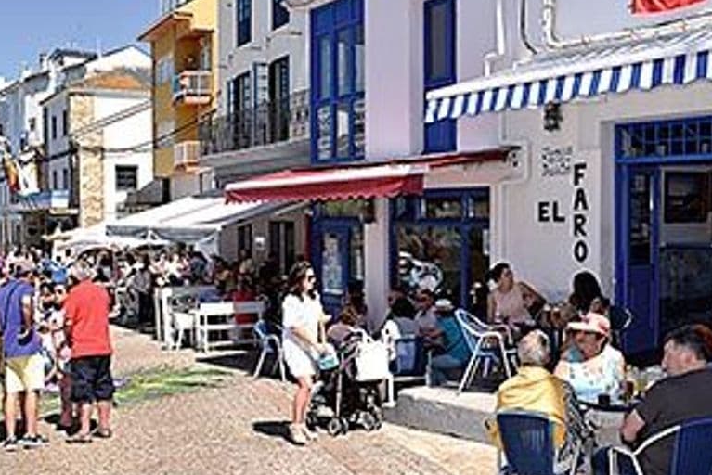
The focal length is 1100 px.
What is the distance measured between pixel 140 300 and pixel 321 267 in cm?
843

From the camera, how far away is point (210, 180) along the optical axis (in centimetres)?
3356

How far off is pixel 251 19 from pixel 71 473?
767 inches

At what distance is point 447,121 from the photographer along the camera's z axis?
51.2 ft

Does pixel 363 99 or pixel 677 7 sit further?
pixel 363 99

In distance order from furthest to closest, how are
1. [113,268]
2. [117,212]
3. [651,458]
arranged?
[117,212] > [113,268] > [651,458]

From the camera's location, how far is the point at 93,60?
6802cm

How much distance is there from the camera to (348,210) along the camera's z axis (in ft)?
64.6

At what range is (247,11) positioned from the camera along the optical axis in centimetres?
2838

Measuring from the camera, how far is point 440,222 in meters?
16.8

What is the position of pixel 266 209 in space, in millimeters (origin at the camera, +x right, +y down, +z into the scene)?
(-1751, -557, 21961)

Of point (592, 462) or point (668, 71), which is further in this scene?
point (668, 71)

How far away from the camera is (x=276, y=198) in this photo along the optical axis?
17.5m

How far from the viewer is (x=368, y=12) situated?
1823 cm

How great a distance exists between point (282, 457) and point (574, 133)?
5424 mm

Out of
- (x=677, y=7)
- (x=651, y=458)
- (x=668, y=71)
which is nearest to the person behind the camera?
(x=651, y=458)

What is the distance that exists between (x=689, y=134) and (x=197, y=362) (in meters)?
9.98

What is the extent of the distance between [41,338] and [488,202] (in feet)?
21.1

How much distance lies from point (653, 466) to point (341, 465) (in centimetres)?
415

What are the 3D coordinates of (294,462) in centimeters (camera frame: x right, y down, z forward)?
(-57, 212, 1040)

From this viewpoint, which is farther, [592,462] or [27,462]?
[27,462]

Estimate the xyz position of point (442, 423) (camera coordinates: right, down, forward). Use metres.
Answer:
(0.90, 1.94, 11.44)

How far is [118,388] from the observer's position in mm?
16023
